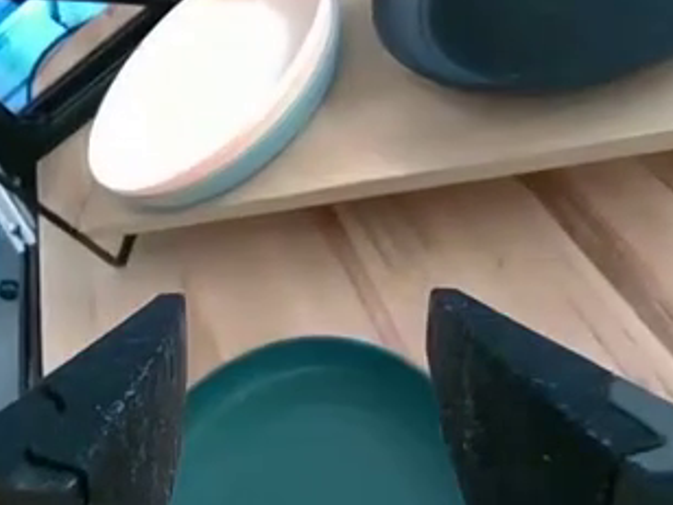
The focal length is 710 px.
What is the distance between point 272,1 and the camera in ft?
1.389

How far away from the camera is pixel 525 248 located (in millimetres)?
337

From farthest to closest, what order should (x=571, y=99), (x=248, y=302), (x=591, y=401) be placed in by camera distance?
(x=248, y=302)
(x=571, y=99)
(x=591, y=401)

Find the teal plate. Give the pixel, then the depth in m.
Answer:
(293, 440), 0.340 m

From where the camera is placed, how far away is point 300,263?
15.67 inches

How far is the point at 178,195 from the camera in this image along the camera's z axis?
0.375 meters

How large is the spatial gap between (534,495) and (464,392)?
0.058 ft

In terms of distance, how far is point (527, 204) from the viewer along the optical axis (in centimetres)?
34.8

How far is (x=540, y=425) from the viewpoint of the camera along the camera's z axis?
3.05 inches

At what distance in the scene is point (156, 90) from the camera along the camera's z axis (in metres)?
0.445

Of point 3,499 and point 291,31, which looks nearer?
point 3,499

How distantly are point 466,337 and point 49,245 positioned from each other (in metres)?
0.506

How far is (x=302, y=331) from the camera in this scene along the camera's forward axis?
37.3 centimetres

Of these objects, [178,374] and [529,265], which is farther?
[529,265]

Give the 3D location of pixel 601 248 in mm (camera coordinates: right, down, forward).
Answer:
(111, -3, 320)

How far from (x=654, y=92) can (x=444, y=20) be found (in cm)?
9.2

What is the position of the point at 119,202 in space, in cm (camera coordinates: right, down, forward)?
(-13.8, -3.2, 43.4)

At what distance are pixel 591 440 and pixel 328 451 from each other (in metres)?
0.272
